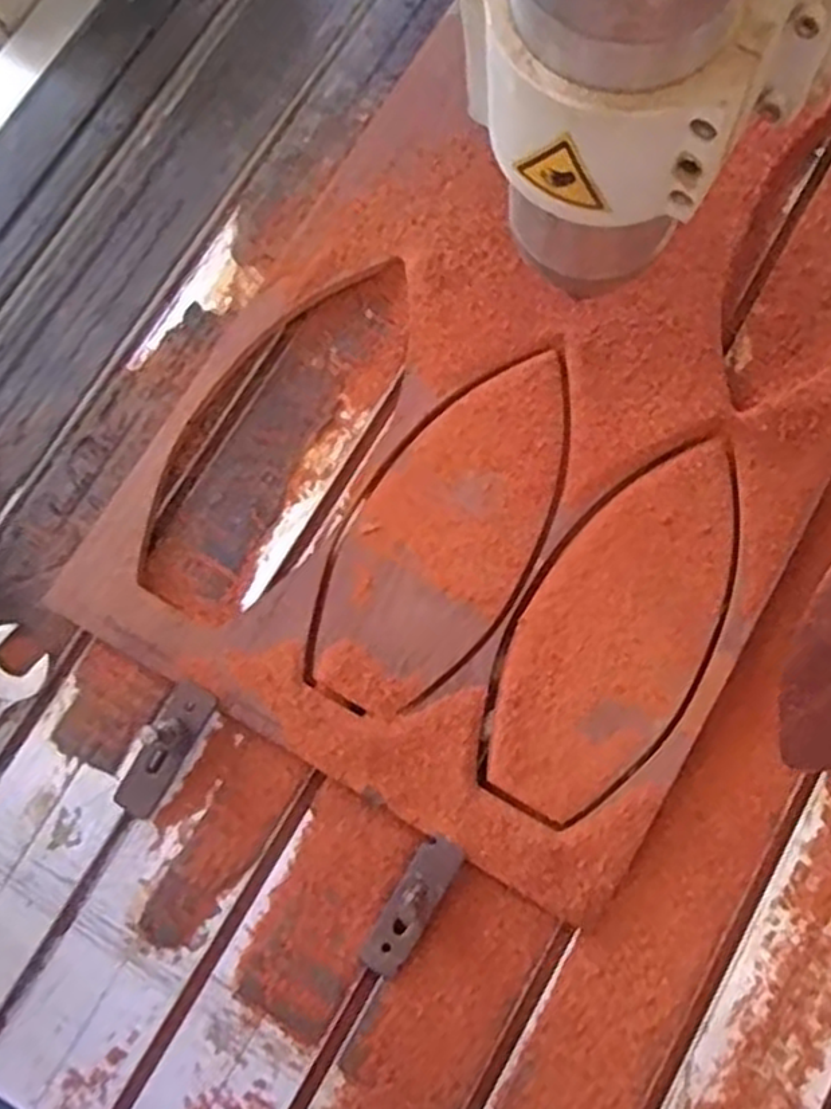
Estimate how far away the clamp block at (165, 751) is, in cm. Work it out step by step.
Edge pixels: (199, 689), (128, 816)
Physical size ≈ 9.9 cm
Size in pixels = √((199 − 128)² + (816 − 689)²) = 145 px
Focal length ≈ 890 px
Distance from the camera = focal length × physical size ÷ size in pixels = 890 × 9.9 ÷ 145 = 60.8 cm
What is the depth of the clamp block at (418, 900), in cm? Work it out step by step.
Edge pixels: (449, 842), (373, 973)
Physical size ≈ 10.1 cm
Size in pixels = √((449 − 373)² + (973 − 842)²) = 151 px
Distance from the camera = focal length × physical size ÷ size in pixels = 890 × 10.1 ÷ 151 = 59.5 cm
